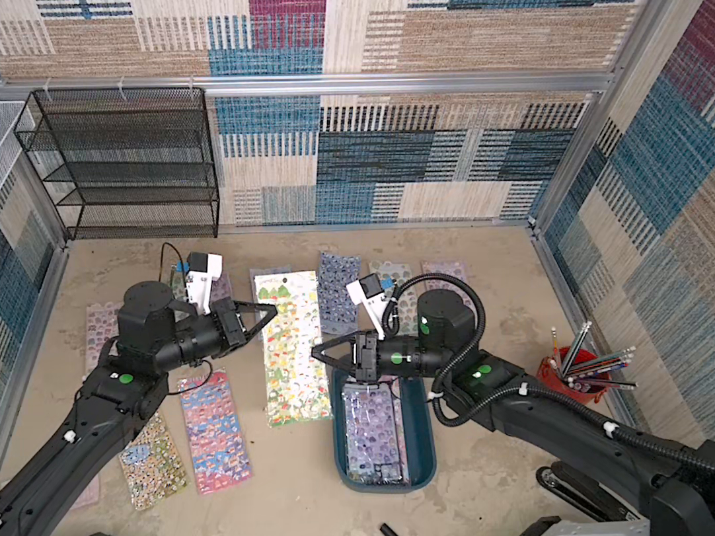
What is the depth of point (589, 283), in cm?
109.0
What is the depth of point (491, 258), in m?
1.18
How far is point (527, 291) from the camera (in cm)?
111.3
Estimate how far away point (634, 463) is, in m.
0.46
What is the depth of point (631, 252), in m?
0.96
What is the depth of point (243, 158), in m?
1.12
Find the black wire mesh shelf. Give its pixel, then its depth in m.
(113, 161), 1.120 m
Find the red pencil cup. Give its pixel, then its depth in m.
(590, 373), 0.870 m
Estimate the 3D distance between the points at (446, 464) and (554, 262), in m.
0.63
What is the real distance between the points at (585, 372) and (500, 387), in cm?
39.8
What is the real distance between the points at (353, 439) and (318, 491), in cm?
10.8
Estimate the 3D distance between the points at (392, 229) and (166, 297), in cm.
79.3
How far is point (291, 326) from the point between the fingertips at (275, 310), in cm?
3.6
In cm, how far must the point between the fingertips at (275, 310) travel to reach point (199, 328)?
12.6
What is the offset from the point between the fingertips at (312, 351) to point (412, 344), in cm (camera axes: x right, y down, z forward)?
13.2, -1.9, -6.2
